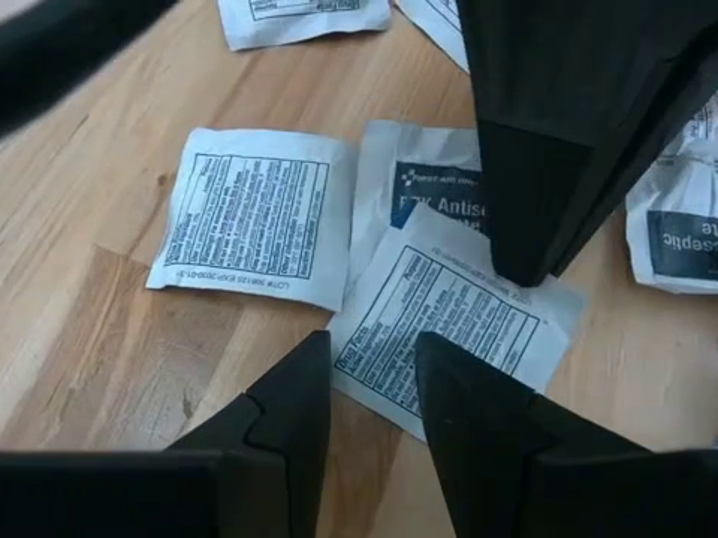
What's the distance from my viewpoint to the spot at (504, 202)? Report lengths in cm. 10.1 centimetres
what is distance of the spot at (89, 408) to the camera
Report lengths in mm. 96 millimetres
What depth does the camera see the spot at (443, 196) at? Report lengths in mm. 120 millimetres
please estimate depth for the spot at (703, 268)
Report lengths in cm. 11.6 centimetres
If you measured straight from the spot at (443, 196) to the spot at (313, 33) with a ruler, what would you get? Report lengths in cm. 6.3 centimetres
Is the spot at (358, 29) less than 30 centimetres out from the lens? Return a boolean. true
